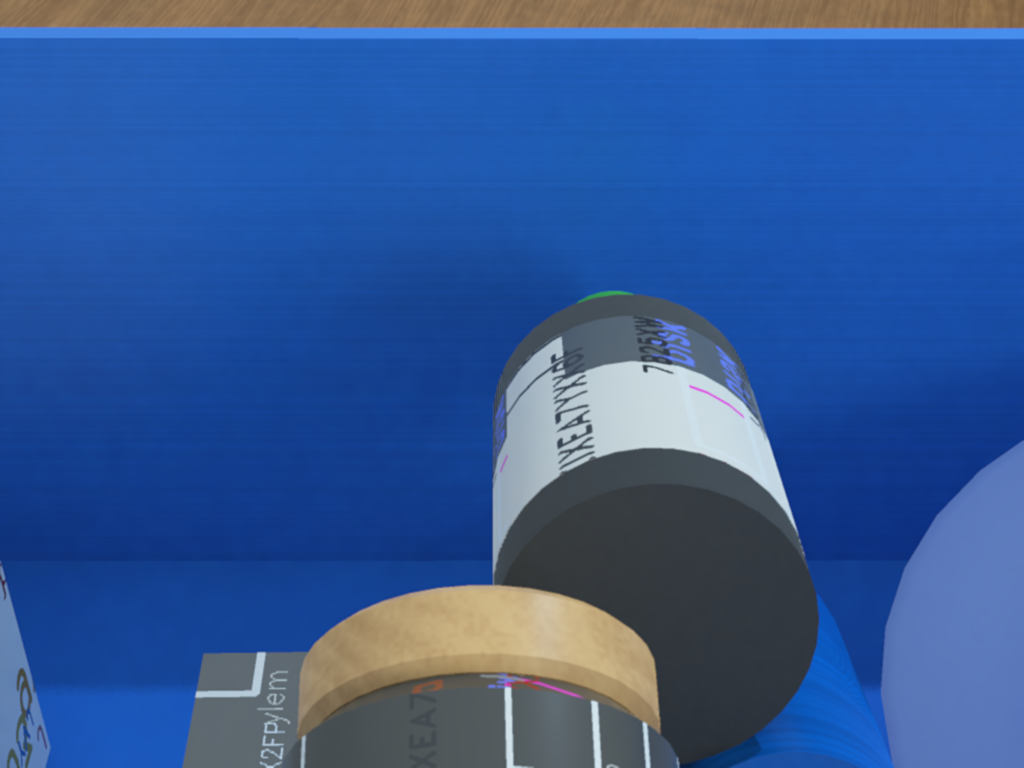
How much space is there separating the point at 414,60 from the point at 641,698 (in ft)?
0.730

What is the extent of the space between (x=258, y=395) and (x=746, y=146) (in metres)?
0.151

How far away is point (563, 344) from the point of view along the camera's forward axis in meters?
0.410

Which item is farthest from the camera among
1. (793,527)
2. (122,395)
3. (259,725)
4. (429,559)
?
(429,559)

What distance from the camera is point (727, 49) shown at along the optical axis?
0.473 metres

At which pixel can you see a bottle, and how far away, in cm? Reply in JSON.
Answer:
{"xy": [656, 508], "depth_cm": 34.1}

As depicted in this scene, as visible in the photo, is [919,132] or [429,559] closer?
[919,132]

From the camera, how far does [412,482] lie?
550 mm

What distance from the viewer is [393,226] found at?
502 millimetres

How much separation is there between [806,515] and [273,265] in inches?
6.76

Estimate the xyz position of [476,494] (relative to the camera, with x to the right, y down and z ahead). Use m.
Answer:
(-0.010, 0.032, 0.552)

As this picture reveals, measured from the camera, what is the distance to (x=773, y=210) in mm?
499

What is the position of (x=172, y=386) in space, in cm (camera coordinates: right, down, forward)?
(-9.4, 0.1, 53.0)

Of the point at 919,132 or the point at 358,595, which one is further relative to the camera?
the point at 358,595

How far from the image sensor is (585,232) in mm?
503

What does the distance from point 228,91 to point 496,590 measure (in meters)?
0.224

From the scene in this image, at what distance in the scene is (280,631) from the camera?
0.541m

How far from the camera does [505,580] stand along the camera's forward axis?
34.7 cm
